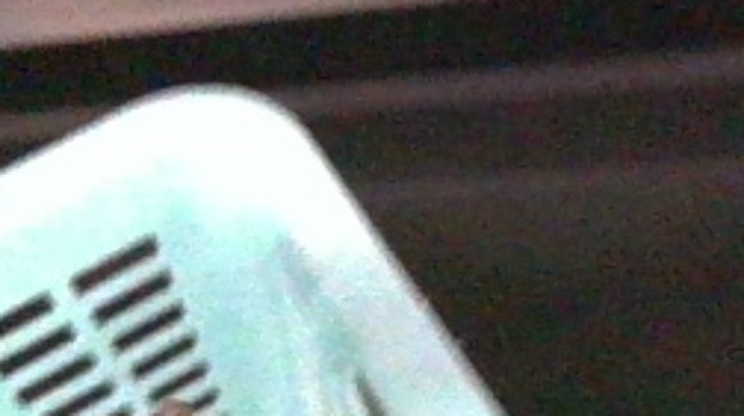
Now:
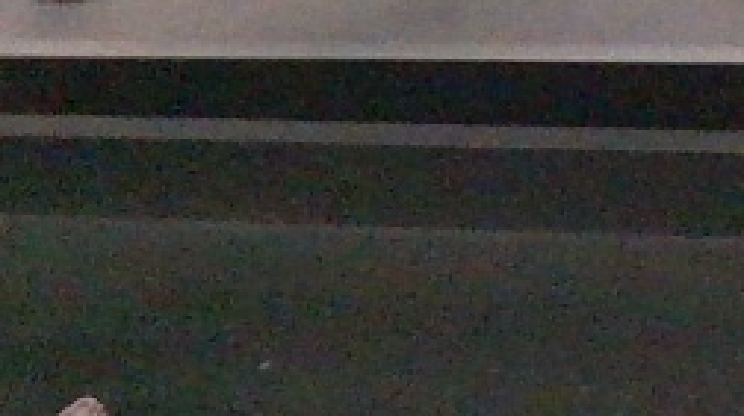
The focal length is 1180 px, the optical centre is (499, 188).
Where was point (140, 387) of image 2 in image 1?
hidden
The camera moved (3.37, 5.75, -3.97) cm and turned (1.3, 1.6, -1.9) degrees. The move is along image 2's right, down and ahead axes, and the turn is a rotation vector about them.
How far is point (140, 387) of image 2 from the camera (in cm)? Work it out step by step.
In image 1: hidden, so can't triangulate
Depth by eye: about 69.2 cm
